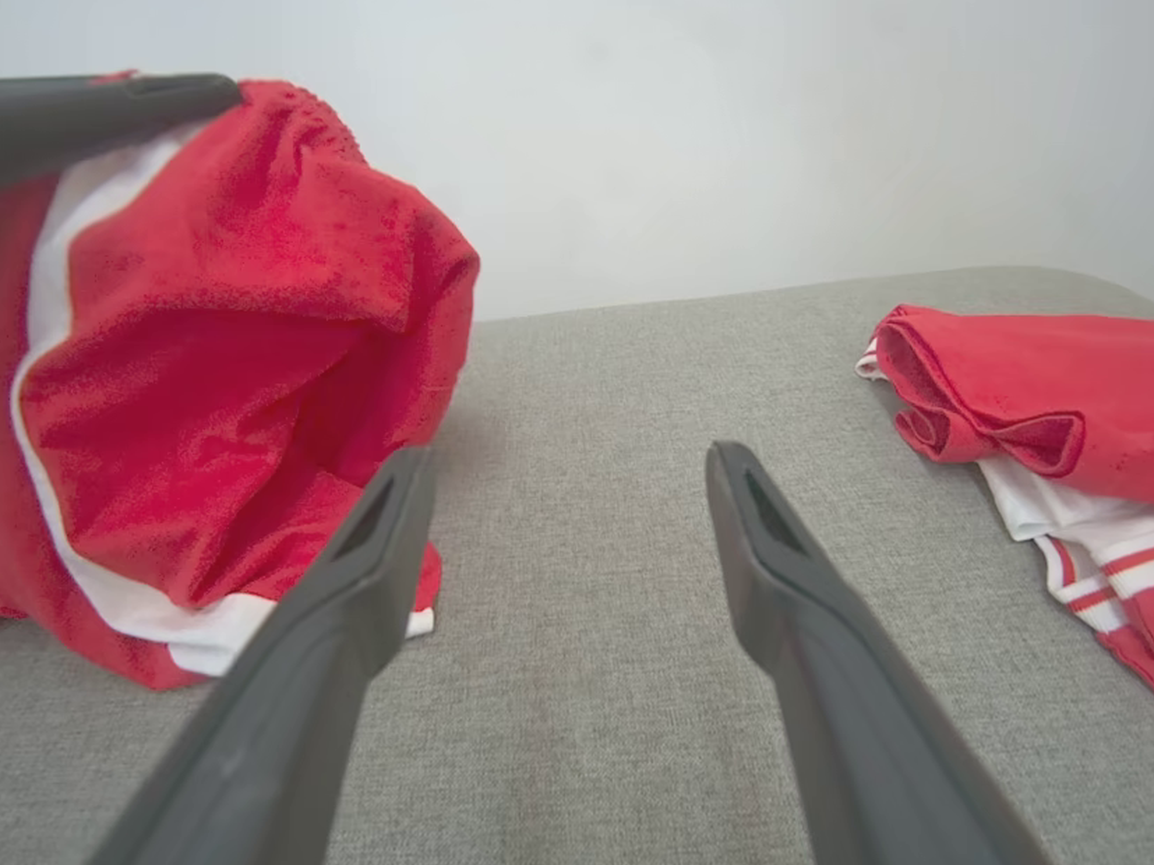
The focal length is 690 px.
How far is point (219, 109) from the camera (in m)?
0.195
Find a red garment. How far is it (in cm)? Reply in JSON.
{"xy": [219, 281], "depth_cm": 17.1}
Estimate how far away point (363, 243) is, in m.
0.193
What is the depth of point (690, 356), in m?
0.338
